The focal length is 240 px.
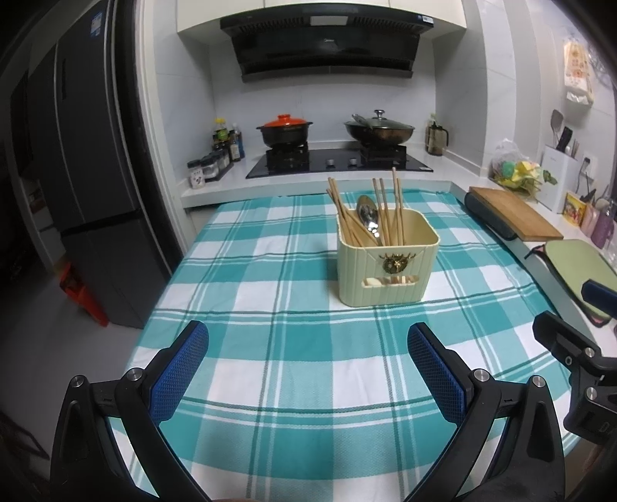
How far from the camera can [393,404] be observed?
0.252 meters

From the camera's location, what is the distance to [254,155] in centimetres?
121.6

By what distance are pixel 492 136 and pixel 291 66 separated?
983 mm

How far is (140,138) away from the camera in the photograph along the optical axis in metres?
0.583

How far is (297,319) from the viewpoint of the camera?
0.388m

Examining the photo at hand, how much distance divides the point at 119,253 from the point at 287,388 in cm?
106.6

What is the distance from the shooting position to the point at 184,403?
10.28 inches

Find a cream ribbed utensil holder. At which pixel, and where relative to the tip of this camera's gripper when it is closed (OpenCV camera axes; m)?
(387, 266), offset (0.121, -0.018, 0.211)

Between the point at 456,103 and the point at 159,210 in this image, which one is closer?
the point at 159,210

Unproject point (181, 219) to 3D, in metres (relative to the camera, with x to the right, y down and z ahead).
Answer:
(-0.476, -0.139, 0.811)

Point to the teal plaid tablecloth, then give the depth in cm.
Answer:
(270, 301), 42.7 cm

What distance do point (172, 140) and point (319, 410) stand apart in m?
0.933

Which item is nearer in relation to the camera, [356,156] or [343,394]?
[343,394]

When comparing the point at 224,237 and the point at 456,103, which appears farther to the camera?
the point at 456,103

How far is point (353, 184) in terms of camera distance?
775mm

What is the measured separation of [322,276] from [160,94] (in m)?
0.825

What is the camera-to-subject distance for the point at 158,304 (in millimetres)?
430

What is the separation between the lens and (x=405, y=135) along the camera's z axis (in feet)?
2.803

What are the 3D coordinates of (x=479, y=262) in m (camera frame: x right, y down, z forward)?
(0.405, 0.015, 0.452)

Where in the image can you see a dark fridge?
(88,154)

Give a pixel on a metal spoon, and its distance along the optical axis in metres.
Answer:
(367, 214), 0.410 metres
